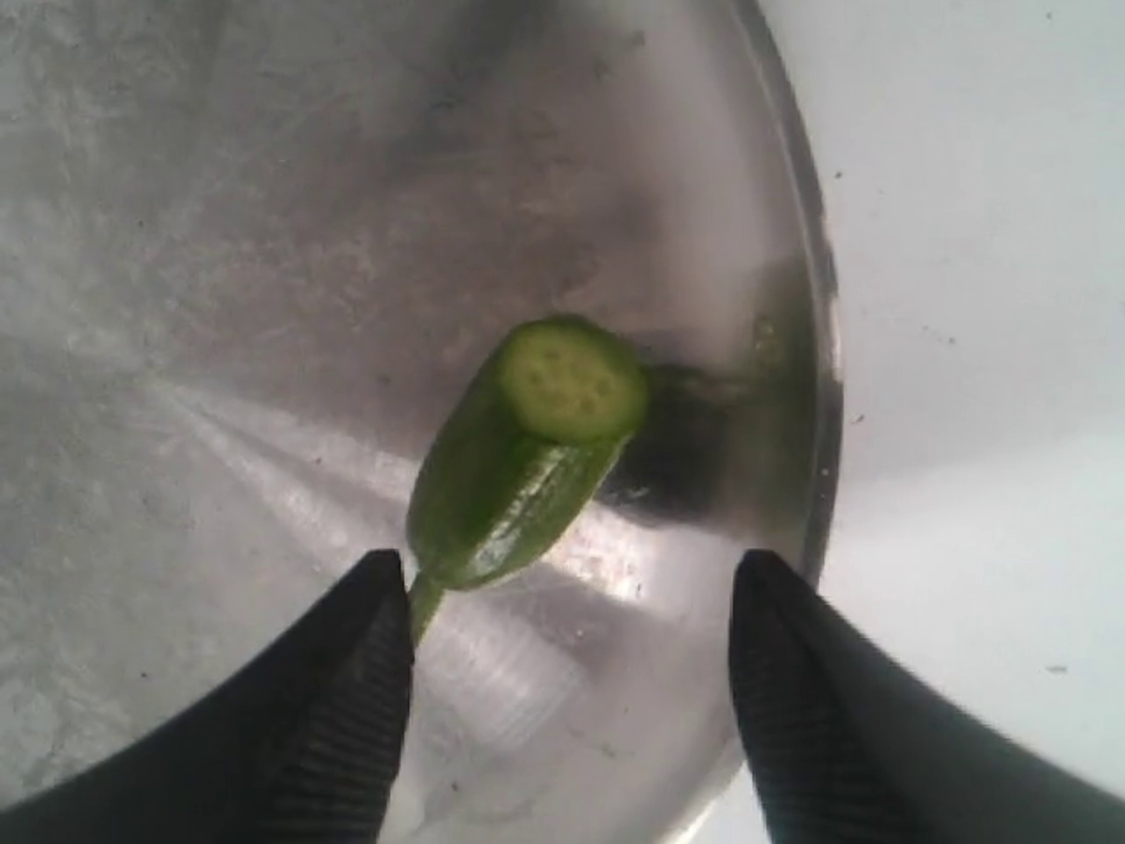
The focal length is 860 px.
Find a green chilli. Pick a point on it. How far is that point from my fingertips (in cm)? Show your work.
Where the fingertips would meet: at (572, 613), depth ~ 12.0 cm
Green chilli: at (529, 449), depth ~ 13.6 cm
Forward = object depth - fingertip depth = 13.6 - 12.0 = 1.6 cm
Right of the fingertips ~ -0.6 cm
Down from the fingertips ~ -2.1 cm
Distance = sqrt(forward**2 + right**2 + down**2) = sqrt(1.6**2 + (-0.6)**2 + (-2.1)**2) = 2.7 cm
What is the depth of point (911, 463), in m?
0.136
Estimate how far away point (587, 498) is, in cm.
14.3
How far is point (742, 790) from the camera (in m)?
0.153
